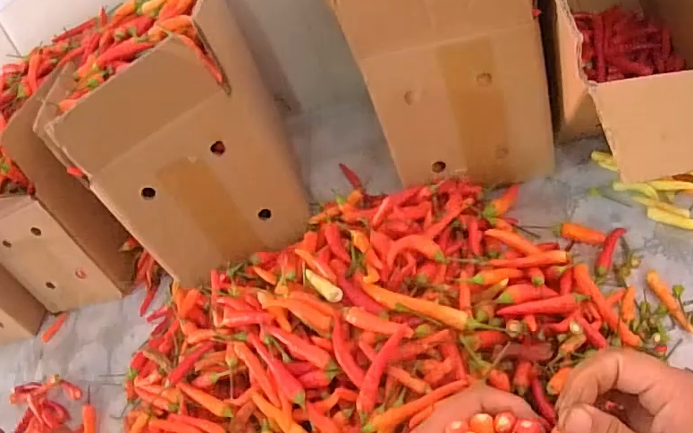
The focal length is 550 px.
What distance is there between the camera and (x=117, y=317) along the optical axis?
0.608 metres

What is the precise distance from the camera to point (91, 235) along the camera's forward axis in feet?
1.893

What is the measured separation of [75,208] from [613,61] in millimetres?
582

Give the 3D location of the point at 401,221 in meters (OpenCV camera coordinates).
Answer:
(0.045, 0.005, 0.456)

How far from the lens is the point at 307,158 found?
0.666m

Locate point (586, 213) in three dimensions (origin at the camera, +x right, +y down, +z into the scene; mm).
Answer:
(217, -8, 470)

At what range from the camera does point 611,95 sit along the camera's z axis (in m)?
0.377

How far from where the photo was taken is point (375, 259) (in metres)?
0.429

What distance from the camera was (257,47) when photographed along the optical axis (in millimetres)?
662

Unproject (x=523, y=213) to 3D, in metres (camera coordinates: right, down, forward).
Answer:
(0.164, -0.006, 0.497)

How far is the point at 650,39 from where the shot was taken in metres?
0.505

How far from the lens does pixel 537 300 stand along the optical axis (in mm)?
379

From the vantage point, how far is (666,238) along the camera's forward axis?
0.422 m
